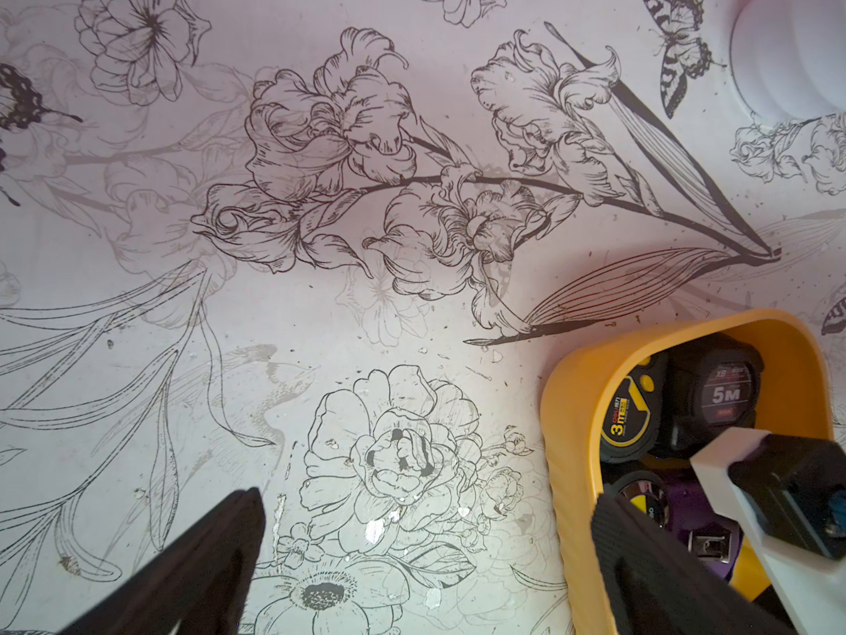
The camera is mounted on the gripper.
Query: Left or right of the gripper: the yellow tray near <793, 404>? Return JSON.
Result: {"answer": "right"}
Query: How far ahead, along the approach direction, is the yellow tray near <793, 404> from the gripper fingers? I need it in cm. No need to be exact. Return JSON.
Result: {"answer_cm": 11}
